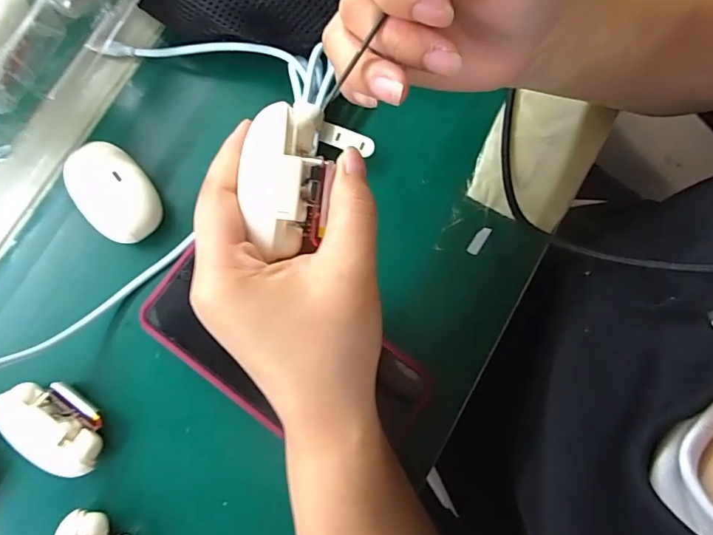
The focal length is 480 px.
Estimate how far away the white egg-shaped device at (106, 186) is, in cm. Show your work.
Edge pixels: (77, 149), (147, 237)
Actual size: about 7.2 cm
Size in the image = sqrt((147 - 77)^2 + (237 - 149)^2) = 112 px
Distance = focal length * actual size / size in the image = 480 * 7.2 / 112 = 30.9 cm
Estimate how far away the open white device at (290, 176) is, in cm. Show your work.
Edge pixels: (292, 106), (269, 262)
Actual size: about 6.7 cm
Size in the image = sqrt((292 - 269)^2 + (262 - 106)^2) = 158 px
Distance = focal length * actual size / size in the image = 480 * 6.7 / 158 = 20.4 cm
